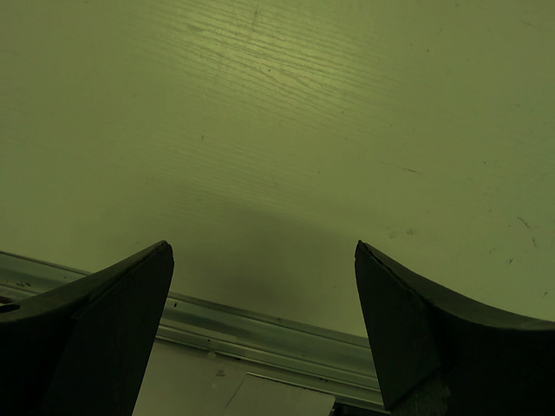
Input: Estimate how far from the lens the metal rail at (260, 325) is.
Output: 30.4 cm
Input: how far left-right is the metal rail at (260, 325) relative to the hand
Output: Left 0.9 cm
